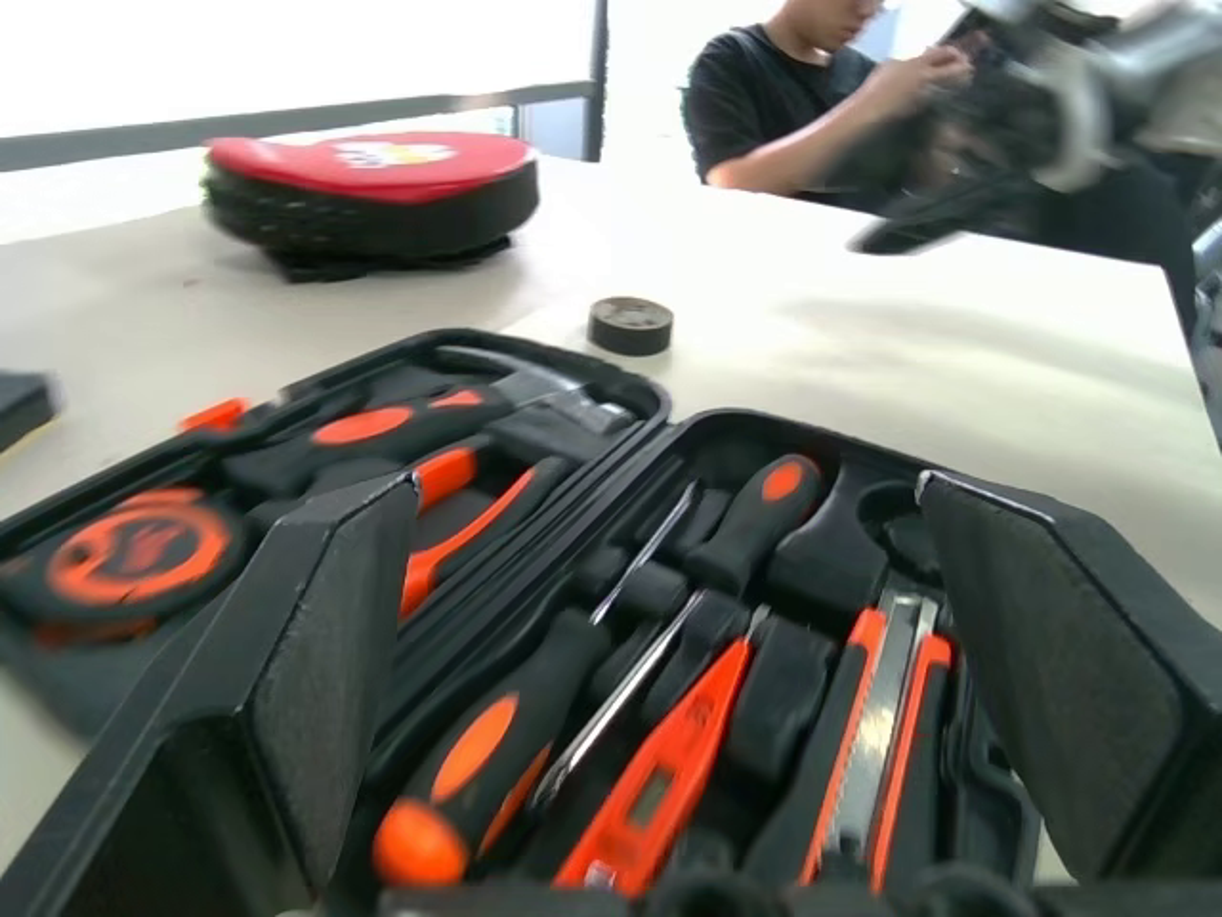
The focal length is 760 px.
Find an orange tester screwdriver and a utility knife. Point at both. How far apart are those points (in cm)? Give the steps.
Orange tester screwdriver: at (663, 789), depth: about 17.5 cm
Utility knife: at (883, 736), depth: about 19.3 cm
Gap across the image: about 5.8 cm
Depth gap = 19.3 - 17.5 = 1.8 cm
Distance = sqrt(gap across the image^2 + depth gap^2) = sqrt(5.8^2 + 1.8^2) = 6.1 cm
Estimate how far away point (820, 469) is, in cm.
30.8
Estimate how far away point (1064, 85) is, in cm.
31.3
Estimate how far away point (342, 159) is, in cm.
52.1
